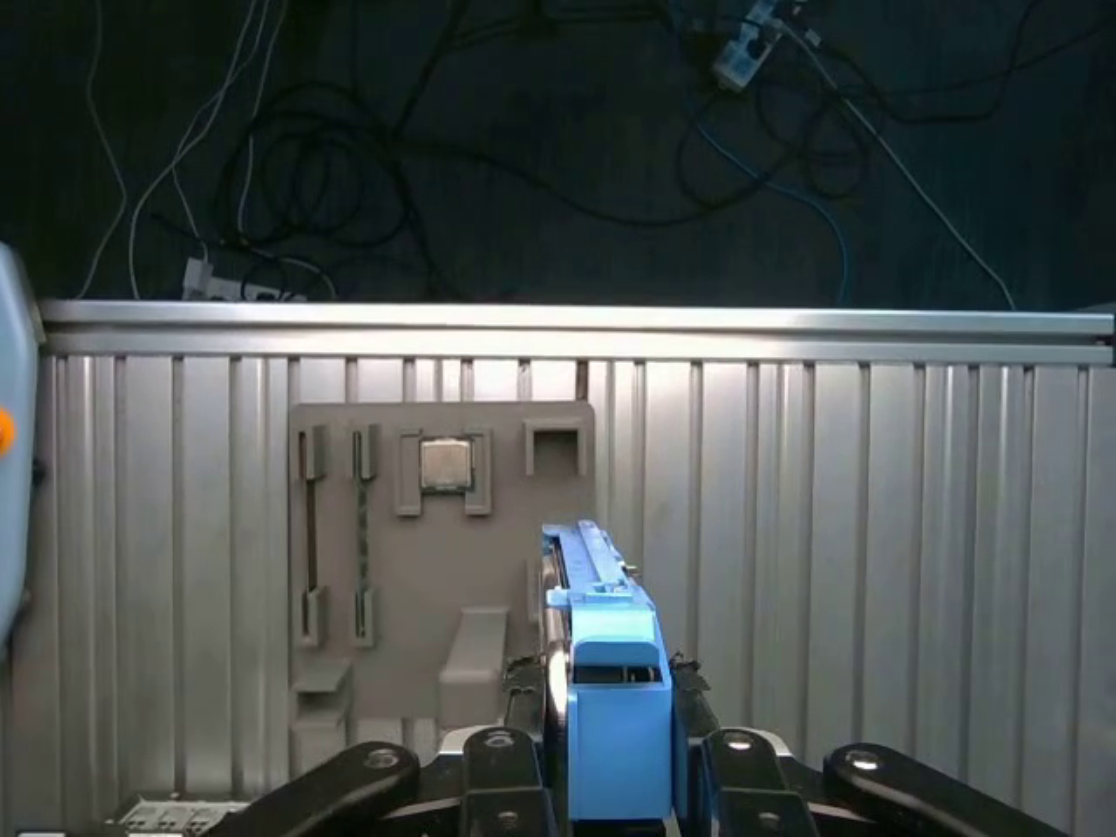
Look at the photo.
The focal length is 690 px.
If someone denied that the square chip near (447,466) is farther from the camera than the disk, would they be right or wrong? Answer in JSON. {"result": "wrong"}
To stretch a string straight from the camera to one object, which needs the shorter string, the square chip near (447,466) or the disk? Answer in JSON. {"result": "the disk"}
